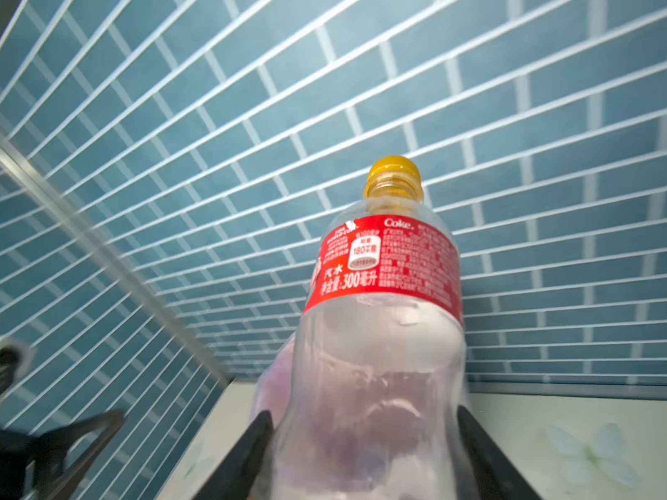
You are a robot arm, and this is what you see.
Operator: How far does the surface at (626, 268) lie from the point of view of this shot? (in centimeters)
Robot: 34.5cm.
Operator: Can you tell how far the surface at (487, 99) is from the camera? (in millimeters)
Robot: The camera is 312mm from the surface at (487, 99).
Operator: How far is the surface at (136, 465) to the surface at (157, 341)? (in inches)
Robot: Around 11.0in, point to point.
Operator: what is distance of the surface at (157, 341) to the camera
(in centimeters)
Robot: Roughly 82.6cm from the viewpoint.
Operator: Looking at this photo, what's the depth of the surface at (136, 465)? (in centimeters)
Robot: 73.0cm or so.
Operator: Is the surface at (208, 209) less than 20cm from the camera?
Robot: no
